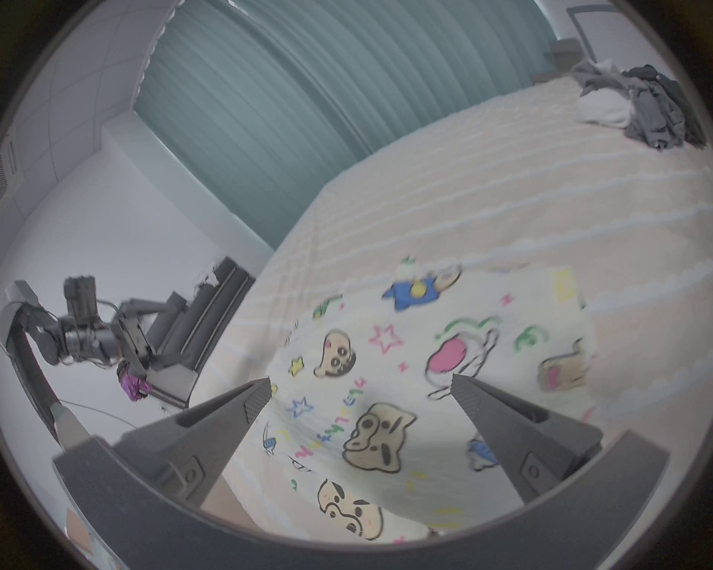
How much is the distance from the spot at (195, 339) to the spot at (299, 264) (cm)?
172.4cm.
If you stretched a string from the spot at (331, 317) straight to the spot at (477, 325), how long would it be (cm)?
12.6cm.
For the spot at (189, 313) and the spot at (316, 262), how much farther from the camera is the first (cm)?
104.3cm.
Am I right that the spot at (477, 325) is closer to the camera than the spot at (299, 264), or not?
Yes.
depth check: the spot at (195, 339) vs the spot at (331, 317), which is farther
The spot at (195, 339).
